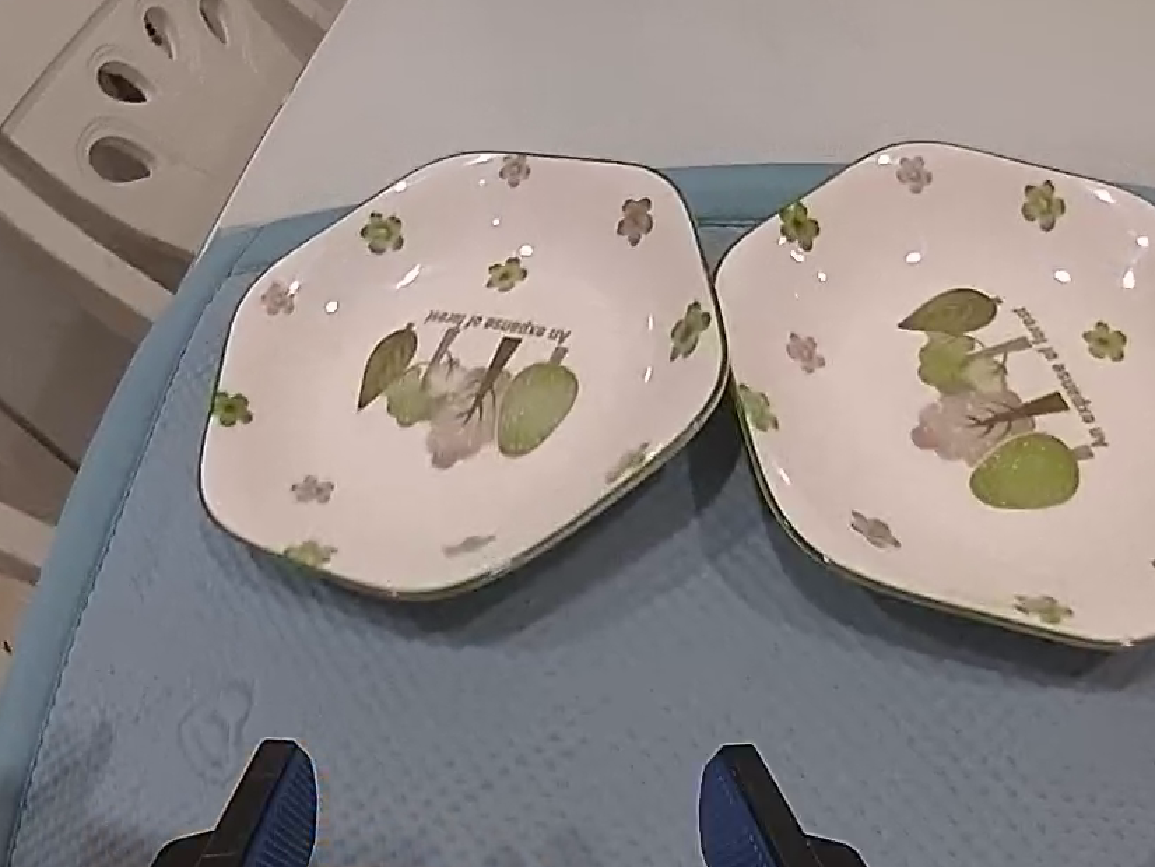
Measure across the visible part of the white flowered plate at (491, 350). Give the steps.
Real span: about 18.4 cm
Opposite edges: (224, 527), (690, 222)
Span in pixels = sqrt((690 - 224)^2 + (527 - 222)^2) = 557 px
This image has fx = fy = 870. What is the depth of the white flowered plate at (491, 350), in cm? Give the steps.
Depth = focal length * real span / span in pixels = 870 * 18.4 / 557 = 28.7 cm
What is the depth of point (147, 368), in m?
0.367
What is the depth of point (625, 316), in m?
0.290
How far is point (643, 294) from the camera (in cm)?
28.4
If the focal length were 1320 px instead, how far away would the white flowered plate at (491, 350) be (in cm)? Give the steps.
Depth = focal length * real span / span in pixels = 1320 * 18.4 / 557 = 43.6 cm
